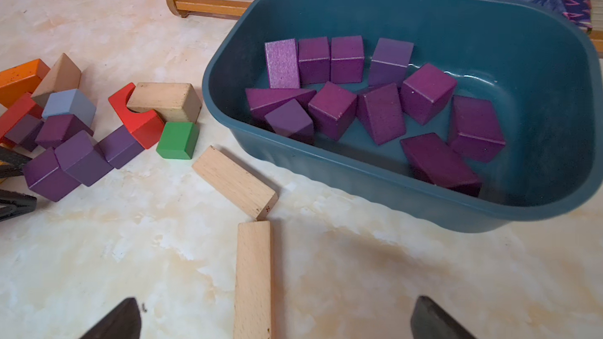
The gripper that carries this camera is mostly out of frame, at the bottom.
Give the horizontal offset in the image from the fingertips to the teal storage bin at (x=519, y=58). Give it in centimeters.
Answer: Right 19.0 cm
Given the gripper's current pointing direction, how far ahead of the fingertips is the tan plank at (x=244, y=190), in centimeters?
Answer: 12.3 cm
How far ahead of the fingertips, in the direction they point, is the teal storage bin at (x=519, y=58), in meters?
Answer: 0.165 m
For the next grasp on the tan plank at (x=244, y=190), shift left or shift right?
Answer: Left
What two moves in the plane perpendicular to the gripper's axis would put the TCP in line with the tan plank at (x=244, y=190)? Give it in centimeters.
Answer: Left 2.4 cm; down 3.5 cm
